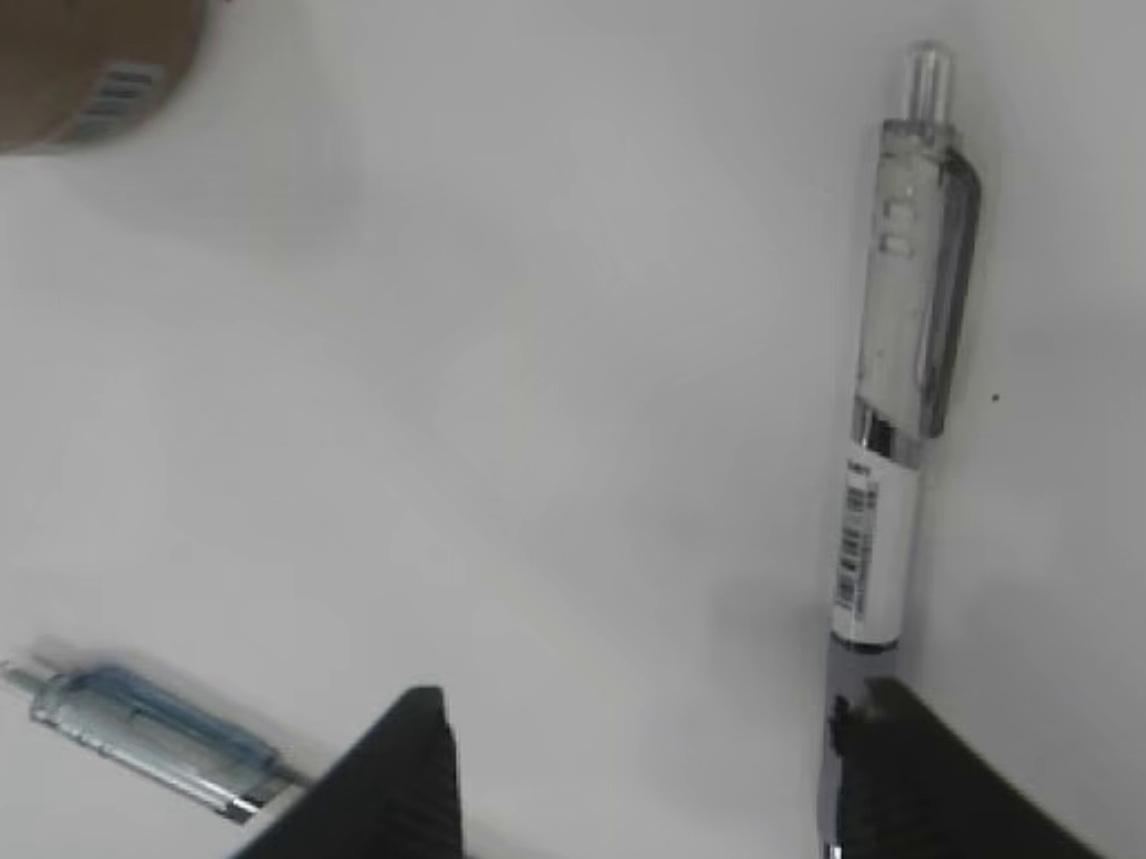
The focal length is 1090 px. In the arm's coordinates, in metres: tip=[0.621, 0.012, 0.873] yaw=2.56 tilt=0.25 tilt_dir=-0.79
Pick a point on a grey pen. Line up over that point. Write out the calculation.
Grey pen: at (107, 711)
Where the gripper would land: (741, 477)
Error right in the image ≈ -0.124 m
Error up in the image ≈ -0.057 m
Image right, in the arm's axes = (cos(yaw), sin(yaw)) = (cos(2.56), sin(2.56)) = (-0.836, 0.549)
Image up, in the arm's axes = (-sin(yaw), cos(yaw)) = (-0.549, -0.836)
Move = error right · image right + error up · image up = -0.124 · (-0.836, 0.549) + (-0.057) · (-0.549, -0.836) = (0.135, -0.020) m
Goal = tip + move = (0.621, 0.012) + (0.135, -0.020) = (0.756, -0.008) m
Distance to move = √(0.135² + (-0.020)²) = 0.136 m
Already lined up (within 0.02 m)? 0.136 ≥ 0.02, so no
